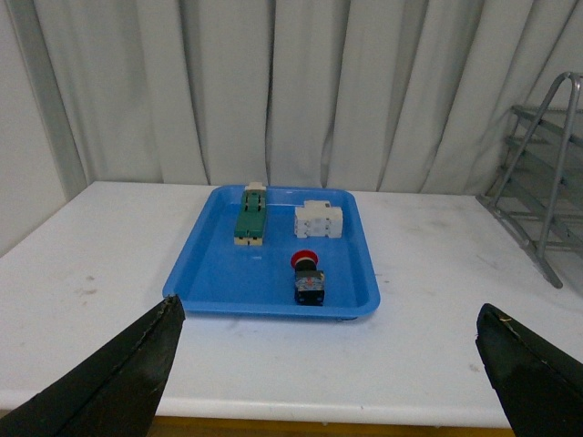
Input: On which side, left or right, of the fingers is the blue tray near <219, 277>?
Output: left
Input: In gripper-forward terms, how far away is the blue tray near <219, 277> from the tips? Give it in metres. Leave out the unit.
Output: 0.326
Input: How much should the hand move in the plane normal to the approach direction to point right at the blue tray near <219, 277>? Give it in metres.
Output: left by 0.108 and down by 0.250
